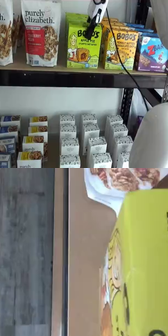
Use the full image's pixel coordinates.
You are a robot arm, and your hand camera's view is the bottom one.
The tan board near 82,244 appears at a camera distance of 29.9 cm.
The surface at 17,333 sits 95.7 cm from the camera.
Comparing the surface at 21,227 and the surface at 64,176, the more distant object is the surface at 21,227.
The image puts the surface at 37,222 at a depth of 106.4 cm.
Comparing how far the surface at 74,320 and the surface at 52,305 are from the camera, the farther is the surface at 52,305.
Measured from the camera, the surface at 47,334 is 96.6 cm away.
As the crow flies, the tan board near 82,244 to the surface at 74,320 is 6.7 cm.
